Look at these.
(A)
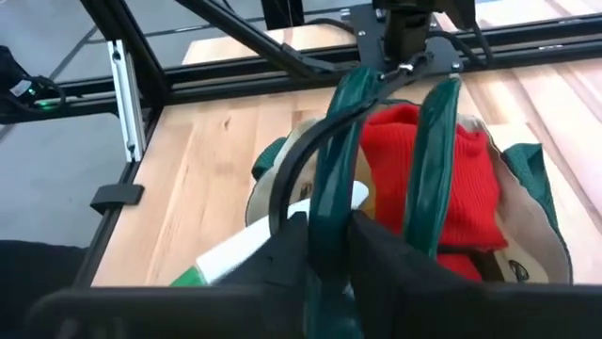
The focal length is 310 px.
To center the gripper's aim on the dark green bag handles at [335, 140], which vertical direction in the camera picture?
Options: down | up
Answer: up
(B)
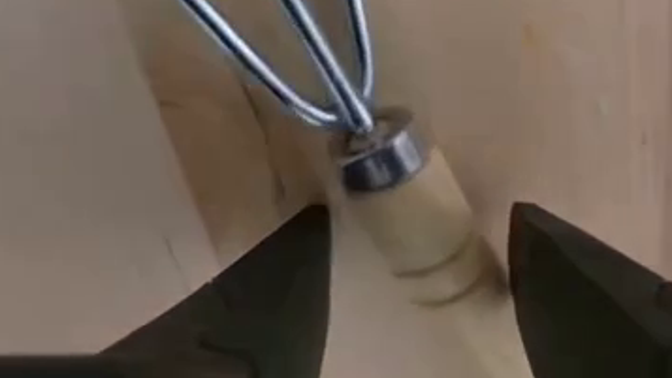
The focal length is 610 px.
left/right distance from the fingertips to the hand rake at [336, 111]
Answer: left: 0.016 m
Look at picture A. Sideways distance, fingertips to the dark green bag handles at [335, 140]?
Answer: right: 0.002 m
